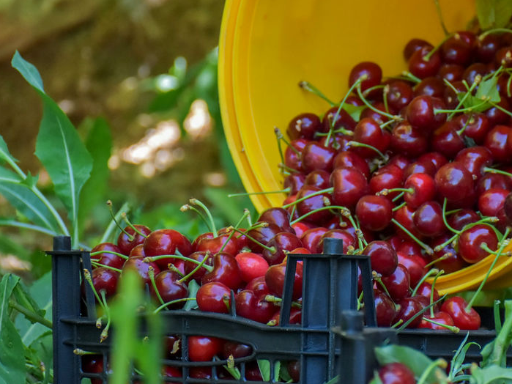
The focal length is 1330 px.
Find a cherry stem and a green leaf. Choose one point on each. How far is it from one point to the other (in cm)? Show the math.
Cherry stem: pixel (489, 270), depth ≈ 74.9 cm
Green leaf: pixel (59, 145), depth ≈ 87.2 cm
Offset in the image plane ≈ 28.2 cm
Depth offset = 87.2 - 74.9 = 12.3 cm
Distance = √(offset in the image plane² + depth offset²) = √(28.2² + 12.3²) = 30.8 cm
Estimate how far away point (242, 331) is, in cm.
67.6
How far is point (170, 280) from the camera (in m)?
0.704
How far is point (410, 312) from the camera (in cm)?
70.5
